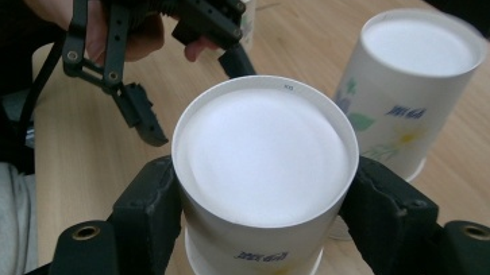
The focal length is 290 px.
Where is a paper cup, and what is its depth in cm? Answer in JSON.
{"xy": [419, 53], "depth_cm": 13.3}
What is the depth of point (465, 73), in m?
0.125
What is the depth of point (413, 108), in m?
0.136
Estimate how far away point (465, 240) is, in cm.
6.1
